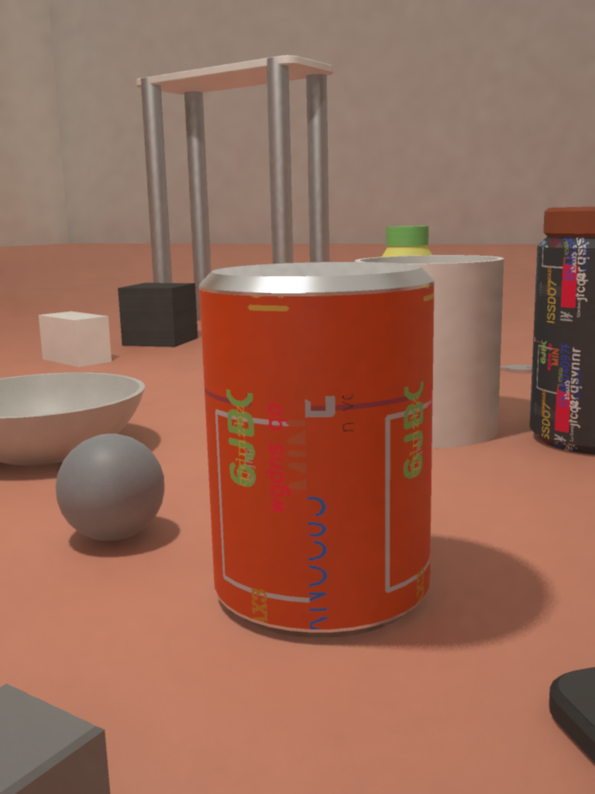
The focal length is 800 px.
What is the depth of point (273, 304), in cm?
22.1
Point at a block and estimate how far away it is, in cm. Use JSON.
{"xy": [75, 338], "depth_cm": 70.1}
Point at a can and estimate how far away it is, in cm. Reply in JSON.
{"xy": [319, 442], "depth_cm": 22.8}
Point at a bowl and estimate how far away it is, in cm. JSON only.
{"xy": [63, 427], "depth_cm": 39.8}
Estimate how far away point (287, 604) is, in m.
0.241
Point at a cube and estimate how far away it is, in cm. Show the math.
Pixel: (158, 314)
Edges: (156, 283), (159, 346)
Apparent size = sqrt((159 - 156)^2 + (346 - 283)^2) = 63 px
Actual size ≈ 6.3 cm
Distance from the camera = focal length * actual size / apparent size = 800 * 6.3 / 63 = 80.0 cm
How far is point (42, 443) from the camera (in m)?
0.400
